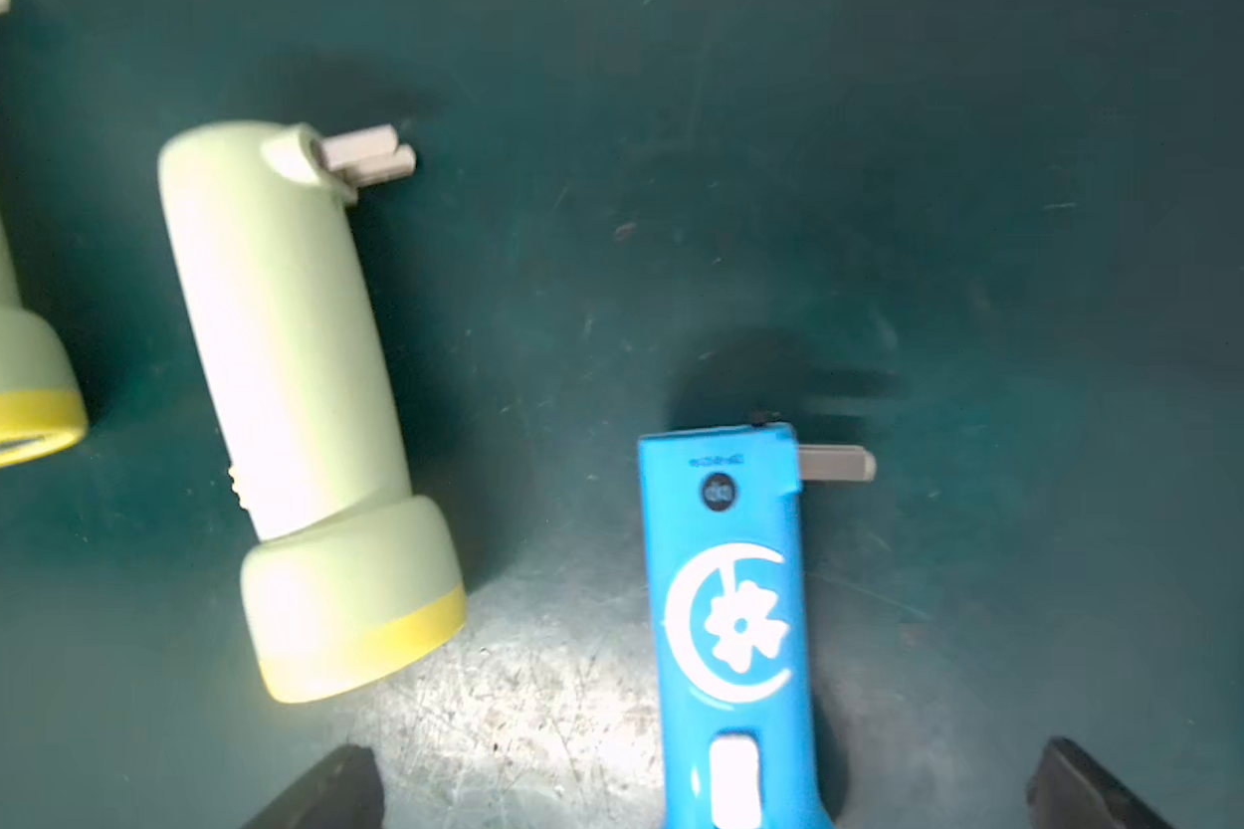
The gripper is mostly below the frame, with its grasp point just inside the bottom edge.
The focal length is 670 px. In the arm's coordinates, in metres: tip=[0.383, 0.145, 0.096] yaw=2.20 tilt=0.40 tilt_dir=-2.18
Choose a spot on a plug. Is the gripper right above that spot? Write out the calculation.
Plug: pixel (840, 466)
Going straight down, the gripper lands at: (718, 645)
Offset right in the image ≈ 0.027 m
Offset up in the image ≈ 0.031 m
Image right, in the arm's axes = (cos(yaw), sin(yaw)) = (cos(2.20), sin(2.20)) = (-0.589, 0.808)
Image up, in the arm's axes = (-sin(yaw), cos(yaw)) = (-0.808, -0.589)
Move = offset right × image right + offset up × image up = 0.027 × (-0.589, 0.808) + 0.031 × (-0.808, -0.589) = (-0.041, 0.004) m
Target = tip + move = (0.383, 0.145) + (-0.041, 0.004) = (0.342, 0.149) m
Distance to move = √((-0.041)² + 0.004²) = 0.041 m
Lined up (within 0.02 m)? 0.041 ≥ 0.02, so no
